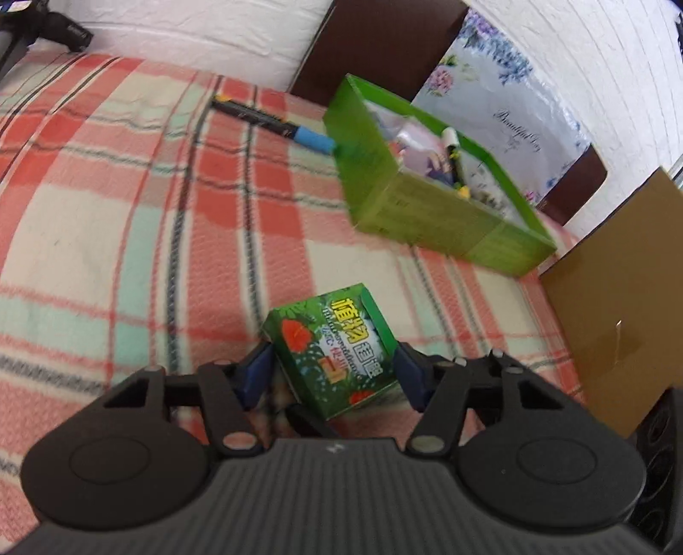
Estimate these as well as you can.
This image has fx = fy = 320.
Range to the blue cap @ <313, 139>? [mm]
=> 298
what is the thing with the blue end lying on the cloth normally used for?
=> writing or marking
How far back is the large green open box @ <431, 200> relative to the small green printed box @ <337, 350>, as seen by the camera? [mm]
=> 85
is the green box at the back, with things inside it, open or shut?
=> open
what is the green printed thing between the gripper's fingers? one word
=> box
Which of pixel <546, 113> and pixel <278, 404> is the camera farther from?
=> pixel <546, 113>
